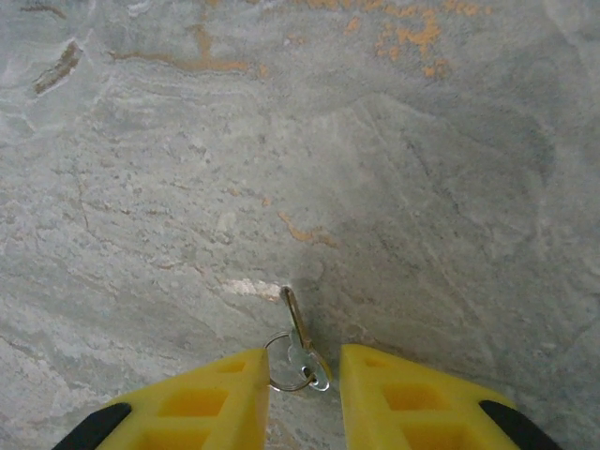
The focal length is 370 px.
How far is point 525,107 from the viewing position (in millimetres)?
65

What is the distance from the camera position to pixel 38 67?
11.0 centimetres

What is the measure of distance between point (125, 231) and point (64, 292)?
0.143 ft

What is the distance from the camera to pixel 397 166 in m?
0.077

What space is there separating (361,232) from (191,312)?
2.33 inches

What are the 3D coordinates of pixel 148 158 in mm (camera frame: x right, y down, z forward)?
(-43, -18, 102)

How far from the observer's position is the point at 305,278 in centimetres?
9.2

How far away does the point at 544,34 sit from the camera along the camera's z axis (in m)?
0.061

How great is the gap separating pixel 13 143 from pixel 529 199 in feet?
0.499

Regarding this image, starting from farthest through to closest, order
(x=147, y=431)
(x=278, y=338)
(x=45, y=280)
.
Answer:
1. (x=45, y=280)
2. (x=278, y=338)
3. (x=147, y=431)

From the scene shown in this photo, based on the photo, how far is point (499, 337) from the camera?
7.7 cm

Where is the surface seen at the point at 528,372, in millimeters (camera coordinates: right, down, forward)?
(48, 31, 76)

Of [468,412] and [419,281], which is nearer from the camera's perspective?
[468,412]

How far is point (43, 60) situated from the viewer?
0.355 ft

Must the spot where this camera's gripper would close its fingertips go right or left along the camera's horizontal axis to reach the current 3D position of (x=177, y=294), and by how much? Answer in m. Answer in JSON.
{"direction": "left", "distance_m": 0.039}

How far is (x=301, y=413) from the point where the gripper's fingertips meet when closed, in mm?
20

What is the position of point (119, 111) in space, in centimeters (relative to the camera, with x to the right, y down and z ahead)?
(-5.1, -3.2, 10.2)

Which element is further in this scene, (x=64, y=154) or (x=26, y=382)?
(x=26, y=382)

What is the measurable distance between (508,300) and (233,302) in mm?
68

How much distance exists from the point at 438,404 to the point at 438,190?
0.135ft

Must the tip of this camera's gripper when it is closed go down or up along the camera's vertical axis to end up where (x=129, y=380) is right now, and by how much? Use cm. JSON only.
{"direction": "down", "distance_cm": 2.0}

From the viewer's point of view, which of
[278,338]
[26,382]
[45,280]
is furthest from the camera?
[26,382]

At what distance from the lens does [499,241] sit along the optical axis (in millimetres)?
72

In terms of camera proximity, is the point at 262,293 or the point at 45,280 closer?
the point at 262,293

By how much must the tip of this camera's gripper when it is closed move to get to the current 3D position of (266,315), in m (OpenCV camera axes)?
(-0.011, -0.011, 0.006)

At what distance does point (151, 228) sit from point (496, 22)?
0.097 meters

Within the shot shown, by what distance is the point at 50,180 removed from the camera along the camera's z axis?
120 millimetres
